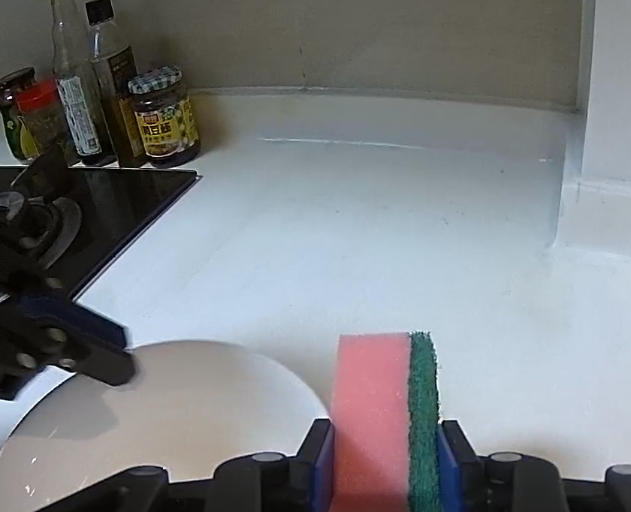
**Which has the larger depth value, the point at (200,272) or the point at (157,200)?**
the point at (157,200)

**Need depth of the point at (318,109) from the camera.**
577 mm

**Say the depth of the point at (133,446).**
259 mm

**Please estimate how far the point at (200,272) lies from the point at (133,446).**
191 mm

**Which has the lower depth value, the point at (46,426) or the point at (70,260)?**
the point at (46,426)

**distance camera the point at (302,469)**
100 mm

